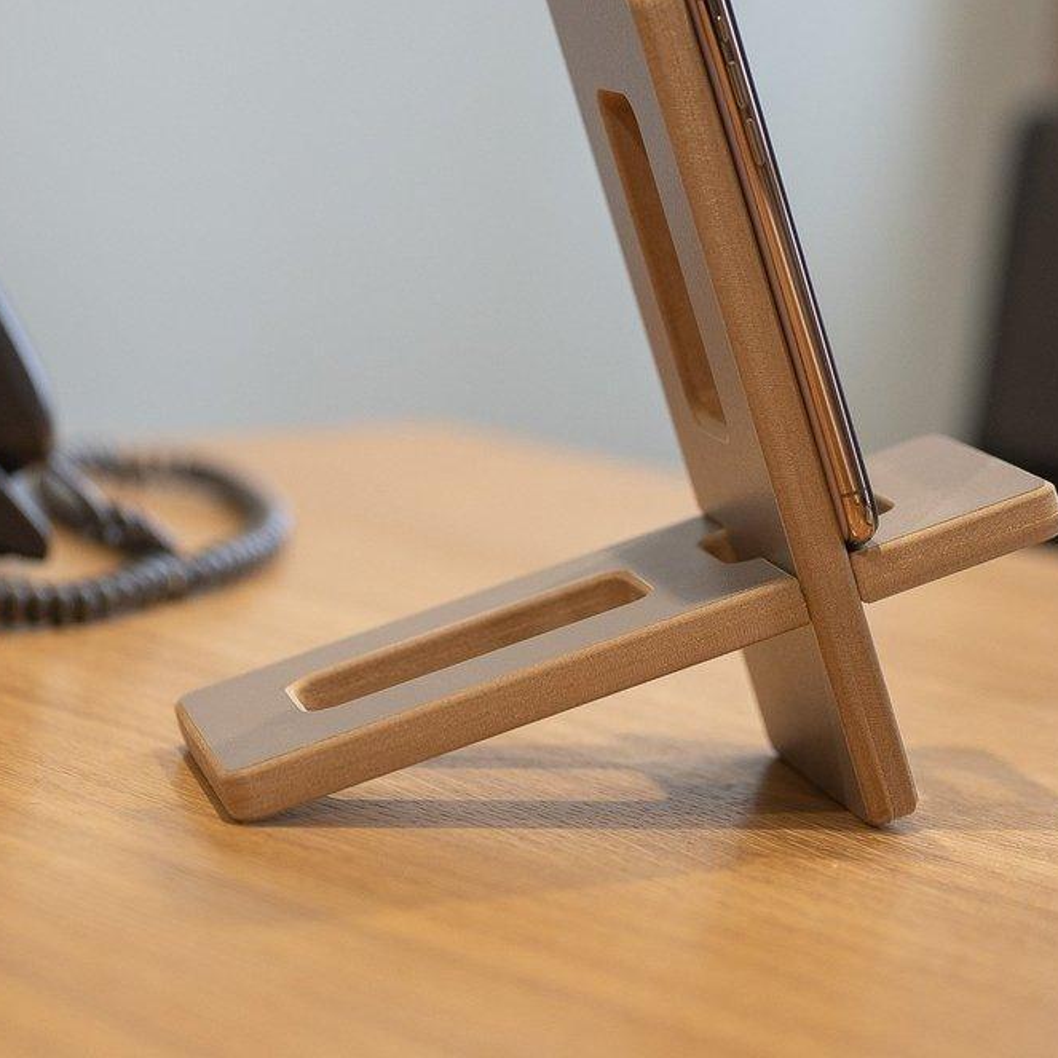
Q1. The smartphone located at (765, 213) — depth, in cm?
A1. 71.7 cm

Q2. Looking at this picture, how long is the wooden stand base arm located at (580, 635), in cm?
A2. 20.7 cm

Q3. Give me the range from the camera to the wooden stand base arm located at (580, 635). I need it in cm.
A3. 74.1 cm

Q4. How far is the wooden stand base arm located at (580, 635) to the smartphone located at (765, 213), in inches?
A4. 4.3 in

